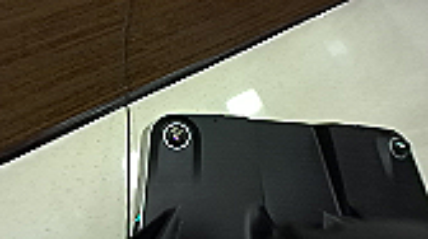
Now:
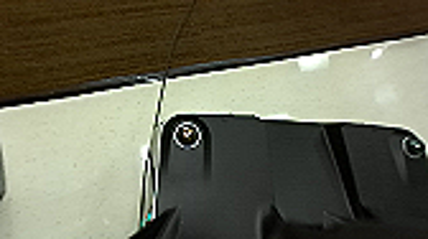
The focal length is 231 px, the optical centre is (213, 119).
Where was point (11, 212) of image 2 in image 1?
out of view
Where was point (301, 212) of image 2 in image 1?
[290, 218]
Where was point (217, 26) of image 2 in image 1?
[161, 35]
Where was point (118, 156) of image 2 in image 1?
[93, 204]
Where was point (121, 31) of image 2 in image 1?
[56, 68]
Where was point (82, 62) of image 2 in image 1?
[22, 114]
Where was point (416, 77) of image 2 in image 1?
[363, 38]
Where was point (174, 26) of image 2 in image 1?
[115, 47]
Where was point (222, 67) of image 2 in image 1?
[178, 77]
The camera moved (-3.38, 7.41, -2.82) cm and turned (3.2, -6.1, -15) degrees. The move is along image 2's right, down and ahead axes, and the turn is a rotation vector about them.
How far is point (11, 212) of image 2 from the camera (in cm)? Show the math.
Same point in image 1: out of view, so can't triangulate
Estimated depth ≈ 60.1 cm
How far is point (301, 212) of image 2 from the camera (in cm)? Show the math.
Same point in image 1: (290, 218)
Lens distortion: small
Corrected for the turn = (290, 218) rotated by (-3.2, 6.1, 15) degrees = (288, 259)
Parallax in y = 259 - 212 = 47 px
Pixels from centre = 259 - 119 = 140 px
Depth = (focal length × move down - pixels from centre × move ahead) / parallax = (231 × 7.41 - 140 × (-2.82)) / 47 = (1711.71 - (-394.8)) / 47 = 2106.51 / 47 = 44.8 cm
